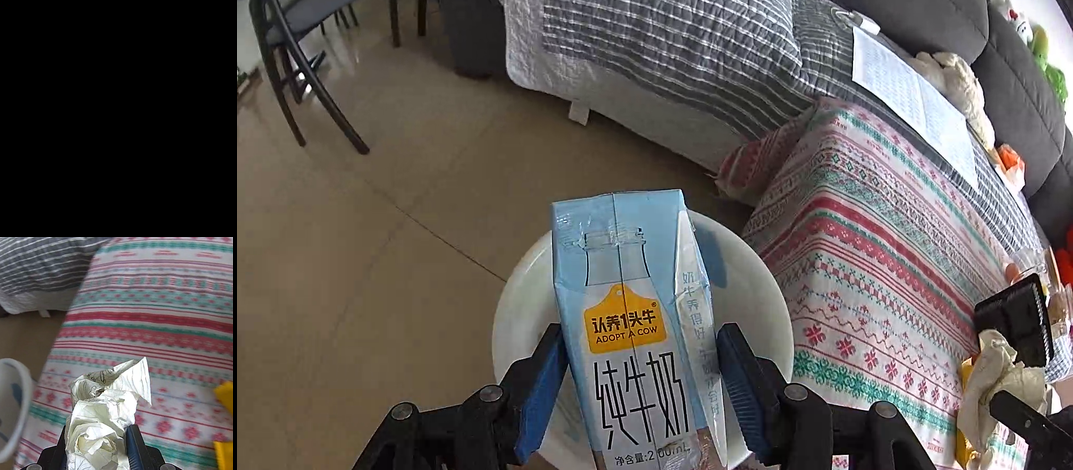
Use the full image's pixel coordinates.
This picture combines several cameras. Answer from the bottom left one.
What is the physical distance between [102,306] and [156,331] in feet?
0.297

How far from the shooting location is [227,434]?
14.0cm

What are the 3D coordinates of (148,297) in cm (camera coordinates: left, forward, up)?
(-4.4, 24.4, 7.7)

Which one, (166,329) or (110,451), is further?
(166,329)

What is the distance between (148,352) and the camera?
0.206 metres

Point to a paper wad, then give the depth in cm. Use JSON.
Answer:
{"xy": [103, 427], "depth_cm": 9.8}

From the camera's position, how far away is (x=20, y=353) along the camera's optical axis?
72.6 cm

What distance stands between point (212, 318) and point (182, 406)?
115 millimetres

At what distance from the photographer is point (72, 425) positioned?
0.314 ft

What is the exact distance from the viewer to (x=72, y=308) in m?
0.284

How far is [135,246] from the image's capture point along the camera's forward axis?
12.03 inches

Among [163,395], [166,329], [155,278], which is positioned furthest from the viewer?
[155,278]

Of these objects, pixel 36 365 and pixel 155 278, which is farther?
pixel 36 365

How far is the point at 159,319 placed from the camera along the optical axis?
0.729ft

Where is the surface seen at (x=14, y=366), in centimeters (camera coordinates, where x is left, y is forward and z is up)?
(16.7, 27.2, -1.8)

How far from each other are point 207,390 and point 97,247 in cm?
36.7

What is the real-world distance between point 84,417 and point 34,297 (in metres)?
0.622

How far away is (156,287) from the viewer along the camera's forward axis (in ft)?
0.815
